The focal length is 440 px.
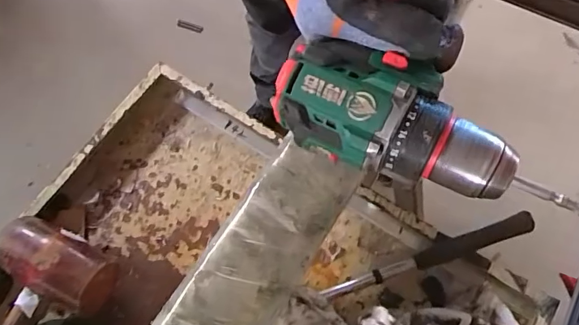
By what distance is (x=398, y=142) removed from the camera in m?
0.236

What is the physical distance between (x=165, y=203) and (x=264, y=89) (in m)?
0.619

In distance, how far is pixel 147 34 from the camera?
1587 mm

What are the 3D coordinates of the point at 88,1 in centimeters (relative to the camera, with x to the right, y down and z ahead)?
(-63.0, -50.3, 138.9)

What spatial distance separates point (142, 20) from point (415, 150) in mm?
1542

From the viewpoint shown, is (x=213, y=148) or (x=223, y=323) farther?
(x=213, y=148)

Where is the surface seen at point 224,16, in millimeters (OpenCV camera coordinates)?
(-257, -583, 1767)

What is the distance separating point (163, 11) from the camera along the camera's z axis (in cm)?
163.3

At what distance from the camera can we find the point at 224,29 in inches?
69.64

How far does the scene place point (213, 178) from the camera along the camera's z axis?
0.547 meters

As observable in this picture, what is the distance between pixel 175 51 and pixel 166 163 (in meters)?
1.220

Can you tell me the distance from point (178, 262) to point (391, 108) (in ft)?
1.188

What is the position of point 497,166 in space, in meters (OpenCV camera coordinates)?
(0.107, 0.002, 0.228)

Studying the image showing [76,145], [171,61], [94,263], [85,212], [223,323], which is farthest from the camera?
[171,61]

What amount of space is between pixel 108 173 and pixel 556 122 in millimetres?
1205

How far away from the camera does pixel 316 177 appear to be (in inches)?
11.77

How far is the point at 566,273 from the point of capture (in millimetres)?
580

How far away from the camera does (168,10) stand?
1.649 m

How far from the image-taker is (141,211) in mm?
534

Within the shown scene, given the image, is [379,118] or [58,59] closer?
[379,118]

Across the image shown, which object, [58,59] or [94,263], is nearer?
[94,263]

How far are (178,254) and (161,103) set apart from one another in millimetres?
202

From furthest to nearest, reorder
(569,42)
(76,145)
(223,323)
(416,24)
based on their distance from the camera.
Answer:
(76,145) → (569,42) → (223,323) → (416,24)
